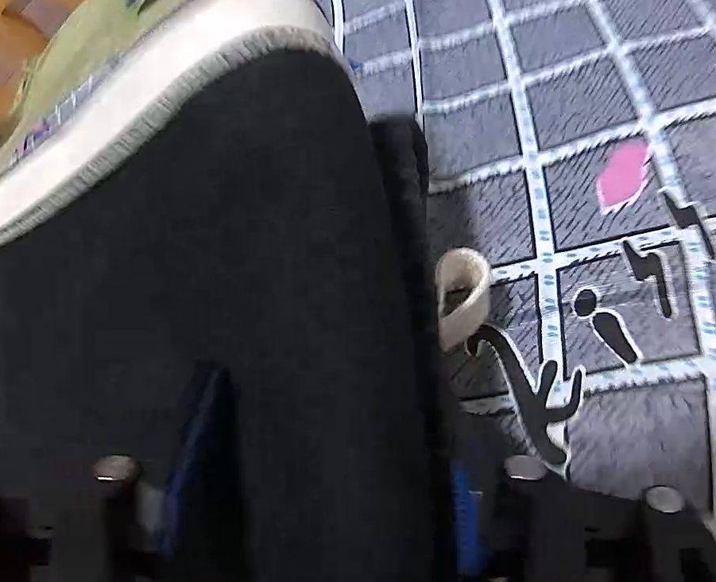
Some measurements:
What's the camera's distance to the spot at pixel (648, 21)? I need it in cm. It's 13.9cm away.
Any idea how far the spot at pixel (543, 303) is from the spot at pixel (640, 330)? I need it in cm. About 2.8cm, straight-line.
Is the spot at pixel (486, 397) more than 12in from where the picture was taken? no
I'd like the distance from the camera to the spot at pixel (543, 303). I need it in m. The camera is 0.126m from the spot at pixel (543, 303).
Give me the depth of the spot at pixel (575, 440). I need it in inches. Roughly 4.2in.
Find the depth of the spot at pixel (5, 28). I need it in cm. Roughly 88.8cm.
